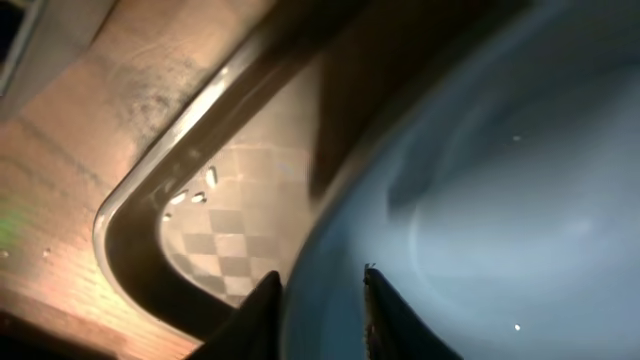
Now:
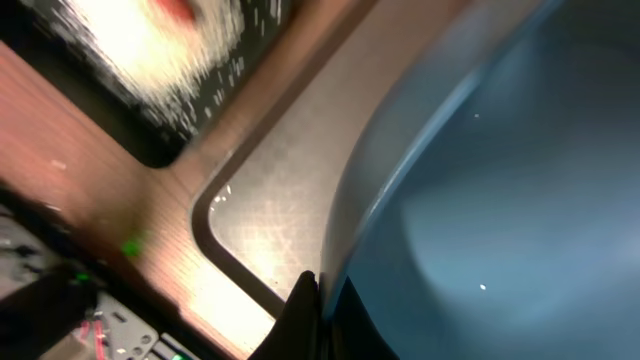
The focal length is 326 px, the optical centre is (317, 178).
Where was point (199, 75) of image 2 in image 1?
out of view
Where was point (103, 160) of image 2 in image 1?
out of view
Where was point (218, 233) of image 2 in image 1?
[187, 264]
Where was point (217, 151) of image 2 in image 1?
[166, 67]
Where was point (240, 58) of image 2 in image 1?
out of view
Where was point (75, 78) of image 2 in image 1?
out of view
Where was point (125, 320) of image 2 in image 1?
out of view
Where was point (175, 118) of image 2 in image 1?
out of view
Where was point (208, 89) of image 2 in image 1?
out of view
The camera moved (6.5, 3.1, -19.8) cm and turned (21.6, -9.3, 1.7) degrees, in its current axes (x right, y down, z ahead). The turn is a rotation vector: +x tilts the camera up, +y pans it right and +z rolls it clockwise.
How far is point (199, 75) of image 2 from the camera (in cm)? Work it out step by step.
In image 1: out of view, so can't triangulate
Depth ≈ 28.2 cm
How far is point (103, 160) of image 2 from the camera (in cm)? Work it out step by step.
In image 1: out of view, so can't triangulate
Depth ≈ 31.8 cm
